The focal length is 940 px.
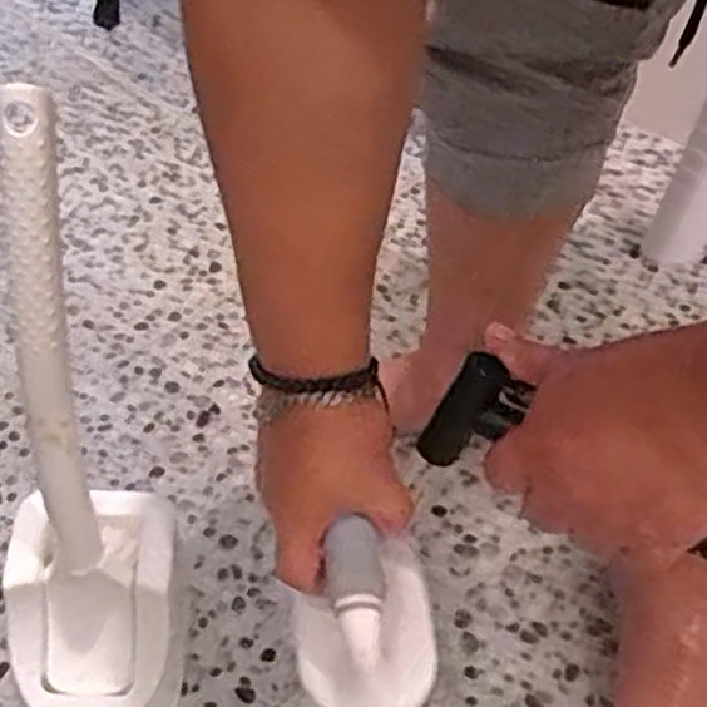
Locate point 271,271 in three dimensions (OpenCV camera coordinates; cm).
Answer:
(-3.4, -3.4, 37.5)

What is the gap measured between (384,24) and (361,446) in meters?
0.18

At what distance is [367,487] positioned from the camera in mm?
421

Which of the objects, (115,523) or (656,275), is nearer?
(115,523)

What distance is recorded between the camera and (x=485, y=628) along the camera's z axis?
2.154 feet

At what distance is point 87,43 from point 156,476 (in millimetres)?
666

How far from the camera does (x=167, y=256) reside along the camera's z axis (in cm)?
88.0

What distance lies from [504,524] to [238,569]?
20.2 centimetres

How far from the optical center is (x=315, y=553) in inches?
16.95

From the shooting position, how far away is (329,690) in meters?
0.44

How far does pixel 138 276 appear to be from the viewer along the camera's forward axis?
33.81 inches

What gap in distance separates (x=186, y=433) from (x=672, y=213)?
50.4 centimetres

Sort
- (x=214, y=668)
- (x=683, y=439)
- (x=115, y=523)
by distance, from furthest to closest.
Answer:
1. (x=214, y=668)
2. (x=115, y=523)
3. (x=683, y=439)

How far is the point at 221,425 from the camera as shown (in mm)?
752

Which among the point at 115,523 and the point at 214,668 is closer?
the point at 115,523

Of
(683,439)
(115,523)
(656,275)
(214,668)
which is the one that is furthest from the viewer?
(656,275)

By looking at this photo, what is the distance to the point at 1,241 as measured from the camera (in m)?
0.86

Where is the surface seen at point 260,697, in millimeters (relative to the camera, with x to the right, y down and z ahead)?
(-62, 218, 603)

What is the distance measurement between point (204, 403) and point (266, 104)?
1.492 ft

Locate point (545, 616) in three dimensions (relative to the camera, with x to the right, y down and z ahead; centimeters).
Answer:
(13.1, 18.1, 67.2)

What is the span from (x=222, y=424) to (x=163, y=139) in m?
0.41

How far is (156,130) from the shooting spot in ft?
3.36

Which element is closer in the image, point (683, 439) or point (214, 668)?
point (683, 439)
